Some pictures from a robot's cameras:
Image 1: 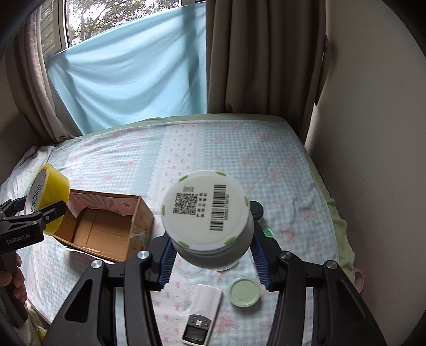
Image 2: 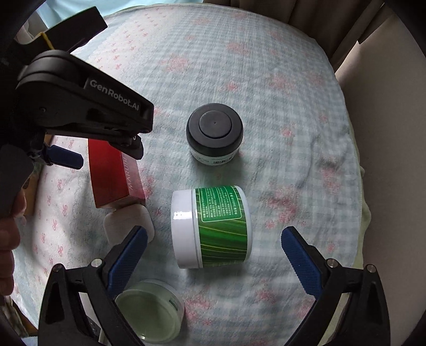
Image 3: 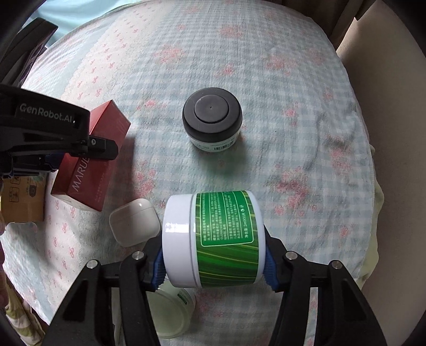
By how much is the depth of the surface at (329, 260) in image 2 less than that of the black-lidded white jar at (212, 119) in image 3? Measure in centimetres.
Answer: 6.9 cm
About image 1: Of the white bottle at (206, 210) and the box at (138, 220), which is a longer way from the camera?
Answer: the box
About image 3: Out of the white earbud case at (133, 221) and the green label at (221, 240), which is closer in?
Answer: the green label
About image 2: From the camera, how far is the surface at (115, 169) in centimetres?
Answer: 13.2 cm
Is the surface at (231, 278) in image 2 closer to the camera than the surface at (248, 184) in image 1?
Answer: yes
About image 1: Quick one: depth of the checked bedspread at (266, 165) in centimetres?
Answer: 49.2 cm
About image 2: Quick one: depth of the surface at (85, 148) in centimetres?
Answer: 19.5 cm
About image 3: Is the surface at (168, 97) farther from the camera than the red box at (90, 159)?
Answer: yes
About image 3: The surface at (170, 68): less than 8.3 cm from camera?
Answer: no
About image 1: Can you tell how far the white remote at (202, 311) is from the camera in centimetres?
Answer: 27.0 cm
